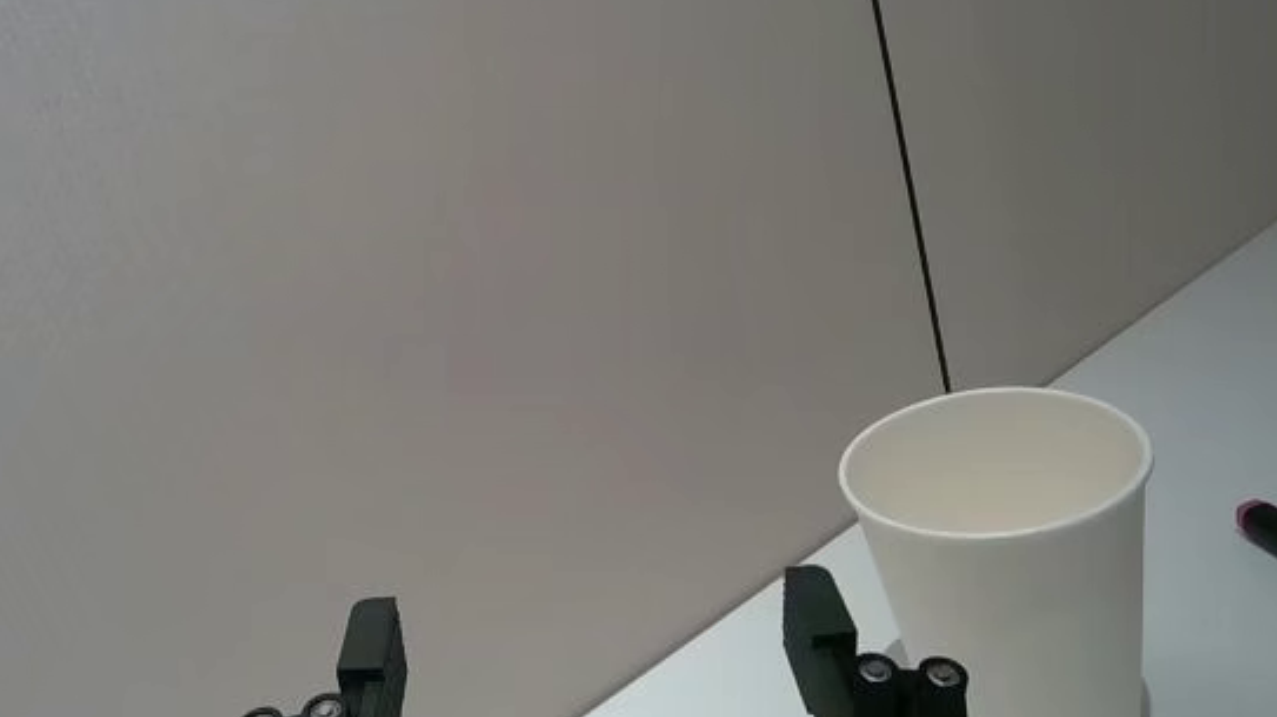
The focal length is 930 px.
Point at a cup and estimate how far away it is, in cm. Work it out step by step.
Location: (1000, 579)
Edge pixels: (885, 592), (1141, 602)
Size in pixels = √((1141 - 885)² + (602 - 592)²) = 256 px
Real size ≈ 7.4 cm
Distance = focal length × real size / size in pixels = 930 × 7.4 / 256 = 26.9 cm
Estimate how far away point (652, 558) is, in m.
0.41
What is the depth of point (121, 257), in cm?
29.3
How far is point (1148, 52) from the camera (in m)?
0.56
